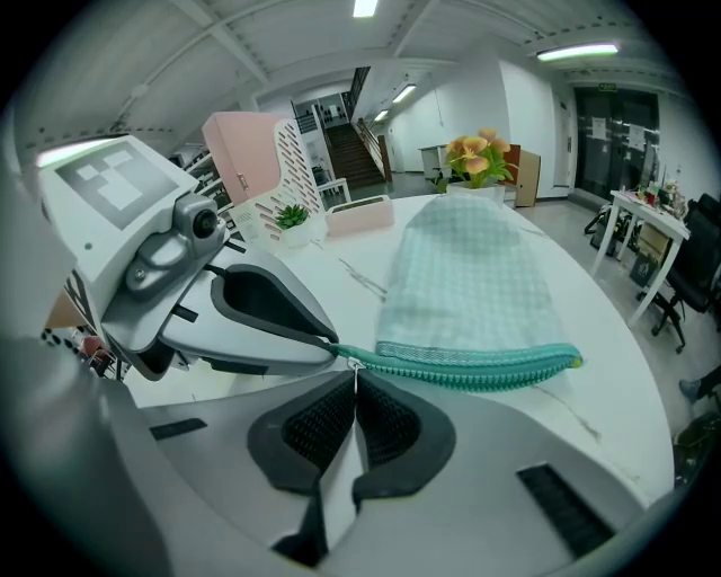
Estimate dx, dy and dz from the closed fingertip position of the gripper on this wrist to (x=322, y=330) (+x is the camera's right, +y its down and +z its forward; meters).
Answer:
(-0.017, -0.022, 0.009)

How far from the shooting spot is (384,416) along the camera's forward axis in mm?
70

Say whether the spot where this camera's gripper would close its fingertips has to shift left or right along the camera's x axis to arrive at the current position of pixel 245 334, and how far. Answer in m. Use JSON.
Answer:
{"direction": "left", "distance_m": 0.053}

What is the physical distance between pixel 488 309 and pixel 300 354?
12.9 cm

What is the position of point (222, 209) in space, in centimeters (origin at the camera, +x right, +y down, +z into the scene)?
(-220.9, -126.8, 221.1)

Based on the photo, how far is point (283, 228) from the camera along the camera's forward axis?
1.056 ft

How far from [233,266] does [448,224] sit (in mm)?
186

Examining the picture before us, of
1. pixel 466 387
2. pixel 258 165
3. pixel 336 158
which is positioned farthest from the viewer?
pixel 336 158

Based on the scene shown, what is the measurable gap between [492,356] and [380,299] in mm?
110

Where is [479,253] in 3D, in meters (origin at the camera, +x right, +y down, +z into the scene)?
(0.112, -0.031, 0.136)

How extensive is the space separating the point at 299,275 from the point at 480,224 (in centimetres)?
24.1

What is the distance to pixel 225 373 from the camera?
0.442 ft

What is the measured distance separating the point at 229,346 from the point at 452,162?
11.96 inches

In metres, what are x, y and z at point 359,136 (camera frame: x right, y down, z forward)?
(0.063, -4.000, 3.685)

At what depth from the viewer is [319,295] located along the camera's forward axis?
199mm

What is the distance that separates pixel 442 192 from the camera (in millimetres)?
215

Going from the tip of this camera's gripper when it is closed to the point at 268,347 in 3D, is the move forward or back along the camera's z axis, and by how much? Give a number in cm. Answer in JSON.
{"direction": "back", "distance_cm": 2.3}

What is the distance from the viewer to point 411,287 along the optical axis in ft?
0.408

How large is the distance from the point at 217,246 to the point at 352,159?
5.146 m

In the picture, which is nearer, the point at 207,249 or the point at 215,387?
the point at 207,249

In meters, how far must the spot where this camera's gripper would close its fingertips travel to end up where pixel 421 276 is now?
0.088

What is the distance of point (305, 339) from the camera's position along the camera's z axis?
0.101 metres

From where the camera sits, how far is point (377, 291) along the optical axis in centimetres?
18.0

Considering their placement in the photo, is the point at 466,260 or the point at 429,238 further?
the point at 429,238

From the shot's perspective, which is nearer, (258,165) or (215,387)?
(215,387)

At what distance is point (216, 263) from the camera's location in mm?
91

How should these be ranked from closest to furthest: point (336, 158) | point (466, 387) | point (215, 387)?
point (466, 387), point (215, 387), point (336, 158)
